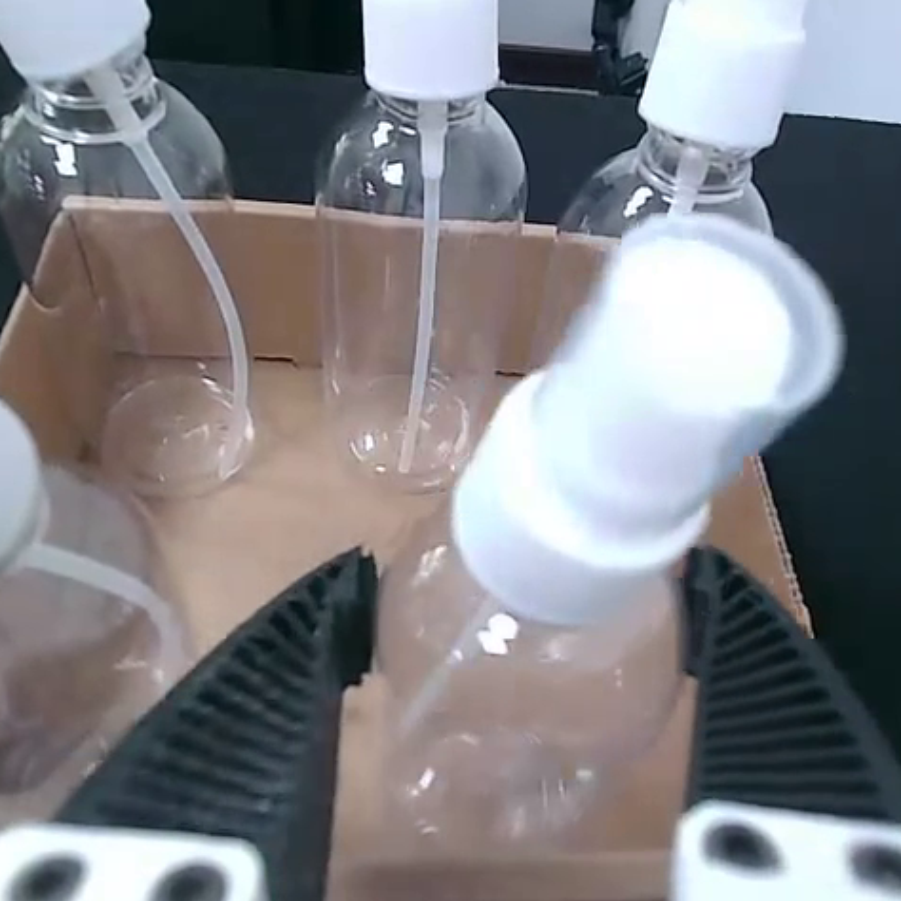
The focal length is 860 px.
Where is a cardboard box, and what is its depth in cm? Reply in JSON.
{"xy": [240, 542], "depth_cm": 21.9}
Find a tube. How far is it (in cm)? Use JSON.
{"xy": [105, 84], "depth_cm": 14.4}
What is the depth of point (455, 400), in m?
0.213
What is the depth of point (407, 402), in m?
0.211
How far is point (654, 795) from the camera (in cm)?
19.2
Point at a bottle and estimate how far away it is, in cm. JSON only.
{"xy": [421, 175], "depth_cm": 16.3}
